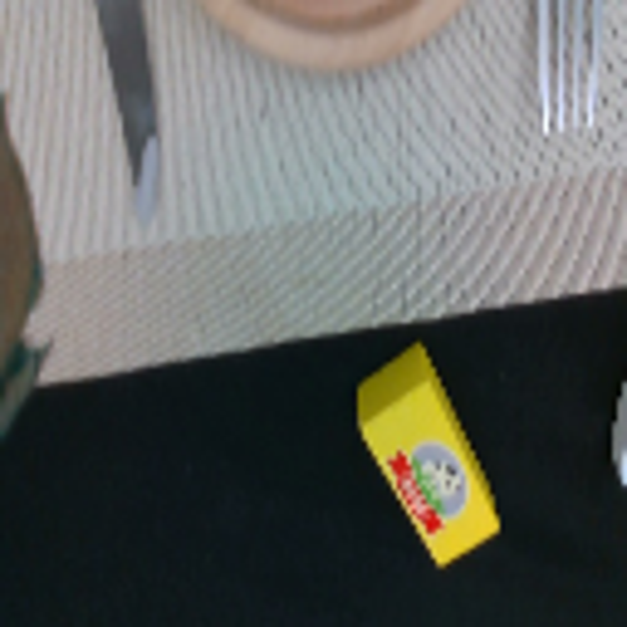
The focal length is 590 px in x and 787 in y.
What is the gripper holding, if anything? Nothing that can be seen
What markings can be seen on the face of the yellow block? It has red lettering beside a grey oval with a black-and-white figure and some green.
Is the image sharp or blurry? Blurry
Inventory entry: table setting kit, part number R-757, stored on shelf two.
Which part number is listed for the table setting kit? The table setting kit is listed under part number R-757.
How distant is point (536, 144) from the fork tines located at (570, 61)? about 2.5 cm
